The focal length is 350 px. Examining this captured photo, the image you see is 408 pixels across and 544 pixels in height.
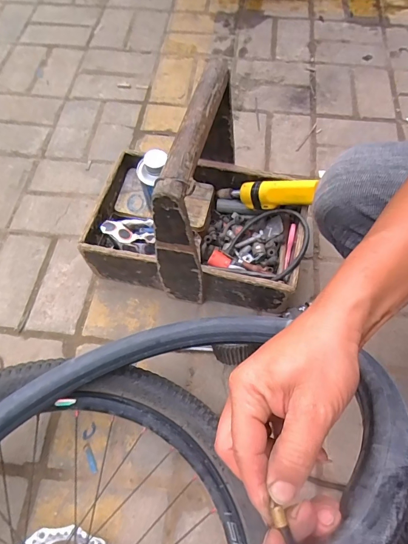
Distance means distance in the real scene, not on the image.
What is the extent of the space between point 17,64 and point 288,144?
2.322 ft

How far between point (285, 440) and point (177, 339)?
0.272m

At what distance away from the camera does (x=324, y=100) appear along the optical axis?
85.6cm

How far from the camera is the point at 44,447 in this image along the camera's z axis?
1.708 ft

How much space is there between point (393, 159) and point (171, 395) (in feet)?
1.290

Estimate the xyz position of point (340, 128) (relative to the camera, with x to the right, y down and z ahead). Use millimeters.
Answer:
(315, -329, 821)

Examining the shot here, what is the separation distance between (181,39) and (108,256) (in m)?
0.727

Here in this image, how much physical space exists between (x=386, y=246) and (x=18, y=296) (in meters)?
0.608

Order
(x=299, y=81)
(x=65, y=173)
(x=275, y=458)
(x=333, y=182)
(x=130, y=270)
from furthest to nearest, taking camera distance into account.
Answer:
(x=299, y=81)
(x=65, y=173)
(x=130, y=270)
(x=333, y=182)
(x=275, y=458)

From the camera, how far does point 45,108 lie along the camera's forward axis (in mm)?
868

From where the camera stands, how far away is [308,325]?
0.226 metres

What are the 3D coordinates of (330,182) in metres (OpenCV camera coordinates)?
(0.143, -0.101, 0.400)

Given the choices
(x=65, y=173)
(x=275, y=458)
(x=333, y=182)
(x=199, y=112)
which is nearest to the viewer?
(x=275, y=458)

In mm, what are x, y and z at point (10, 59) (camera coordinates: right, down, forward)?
(-487, -534, 929)

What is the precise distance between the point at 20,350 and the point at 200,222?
372mm

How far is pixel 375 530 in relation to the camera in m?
0.186

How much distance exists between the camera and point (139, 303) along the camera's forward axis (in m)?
0.627

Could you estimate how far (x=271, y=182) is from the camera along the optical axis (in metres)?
0.608

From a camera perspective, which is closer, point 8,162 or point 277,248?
point 277,248

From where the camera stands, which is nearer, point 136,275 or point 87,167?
point 136,275

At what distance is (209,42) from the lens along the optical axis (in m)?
0.960

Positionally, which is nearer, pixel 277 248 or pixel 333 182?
pixel 333 182

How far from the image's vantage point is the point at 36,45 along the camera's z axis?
0.971m
